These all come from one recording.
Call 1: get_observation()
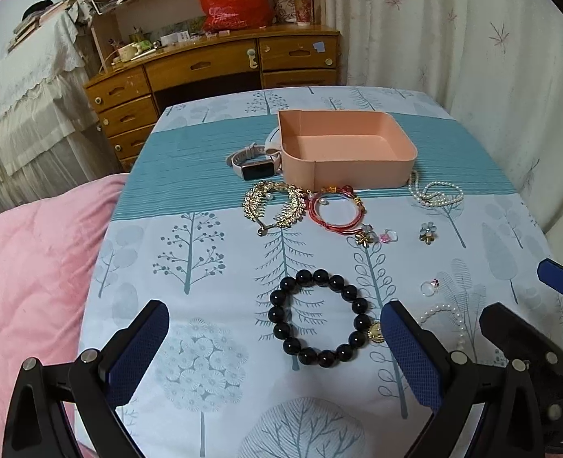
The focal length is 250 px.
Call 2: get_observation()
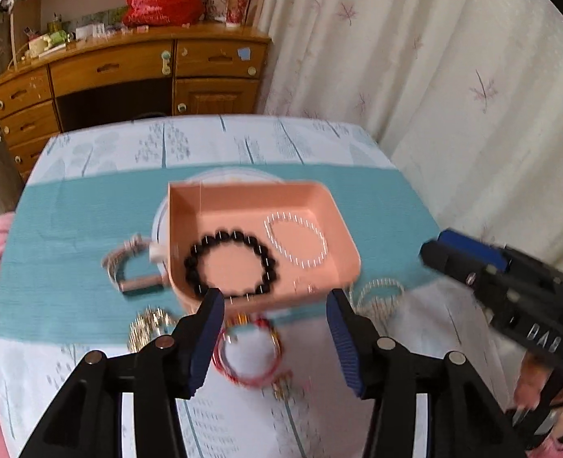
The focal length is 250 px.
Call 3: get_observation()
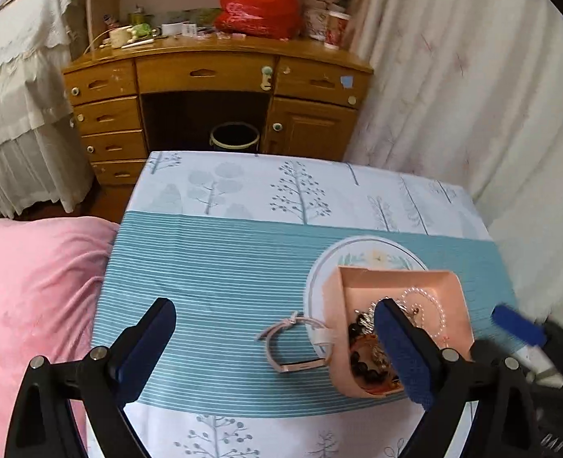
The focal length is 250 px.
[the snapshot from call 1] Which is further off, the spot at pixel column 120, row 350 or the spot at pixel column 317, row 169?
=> The spot at pixel column 317, row 169
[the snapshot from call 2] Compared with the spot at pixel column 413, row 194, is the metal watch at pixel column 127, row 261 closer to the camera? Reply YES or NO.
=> YES
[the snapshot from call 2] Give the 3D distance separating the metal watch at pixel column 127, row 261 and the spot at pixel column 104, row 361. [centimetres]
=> About 18.8 centimetres
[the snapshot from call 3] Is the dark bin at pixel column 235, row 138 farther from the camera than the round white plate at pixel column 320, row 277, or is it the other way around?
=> The dark bin
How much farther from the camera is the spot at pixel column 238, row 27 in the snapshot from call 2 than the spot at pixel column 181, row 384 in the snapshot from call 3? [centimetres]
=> 59.9 centimetres
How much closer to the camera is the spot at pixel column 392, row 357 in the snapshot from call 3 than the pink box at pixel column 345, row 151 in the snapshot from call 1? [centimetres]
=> 25.9 centimetres
